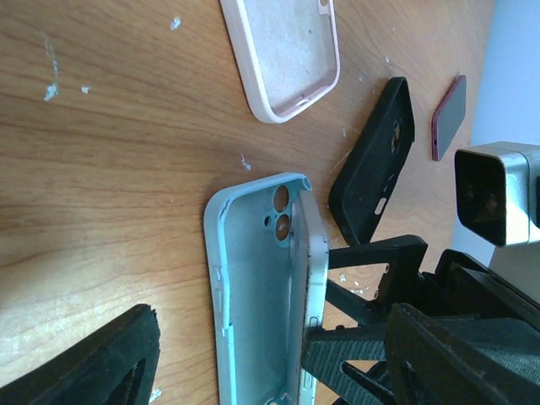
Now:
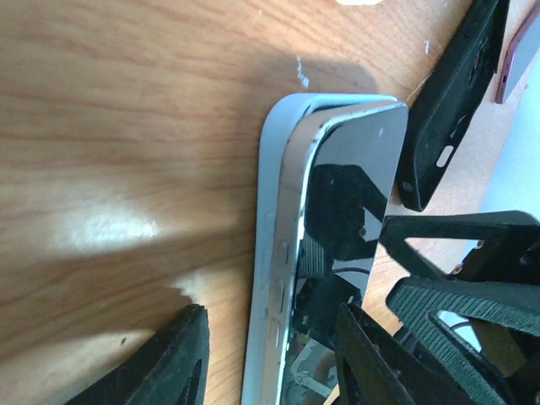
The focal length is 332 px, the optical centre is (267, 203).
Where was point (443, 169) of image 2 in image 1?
[379, 216]
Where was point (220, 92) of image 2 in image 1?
[195, 179]
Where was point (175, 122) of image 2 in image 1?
[170, 197]
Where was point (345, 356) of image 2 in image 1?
on the gripper
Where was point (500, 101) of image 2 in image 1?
[436, 159]
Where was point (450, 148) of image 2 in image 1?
[384, 199]
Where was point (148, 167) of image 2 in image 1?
[156, 220]
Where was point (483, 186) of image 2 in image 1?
[447, 230]
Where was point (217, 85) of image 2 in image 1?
[193, 175]
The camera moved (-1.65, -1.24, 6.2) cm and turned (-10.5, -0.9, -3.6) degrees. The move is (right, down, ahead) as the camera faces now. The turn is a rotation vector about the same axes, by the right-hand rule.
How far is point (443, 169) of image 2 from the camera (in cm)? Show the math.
Same point in image 1: (379, 216)
Lens distortion: small
Without the rotation = (379, 216) rotated by (10.5, 0.9, 3.6) degrees = (387, 162)
Parallax in x = 387 − 443 = -56 px
Pixels from centre = 387 − 267 = 120 px
Depth = (focal length × move right − pixels from centre × move ahead) / parallax = (332 × (-1.65) − 120 × 6.2) / (-56) = (-547.8 − 744) / (-56) = -1291.8 / (-56) = 23.1 cm
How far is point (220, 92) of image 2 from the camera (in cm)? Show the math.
Same point in image 1: (195, 179)
Lens distortion: small
Without the rotation = (195, 179) rotated by (10.5, 0.9, 3.6) degrees = (202, 112)
Parallax in y = 112 − 92 = 20 px
Pixels from centre = 112 − 203 = -91 px
Depth = (focal length × move down − pixels from centre × move ahead) / parallax = (332 × (-1.24) − (-91) × 6.2) / 20 = (-411.68 − (-564.2)) / 20 = 152.52 / 20 = 7.6 cm
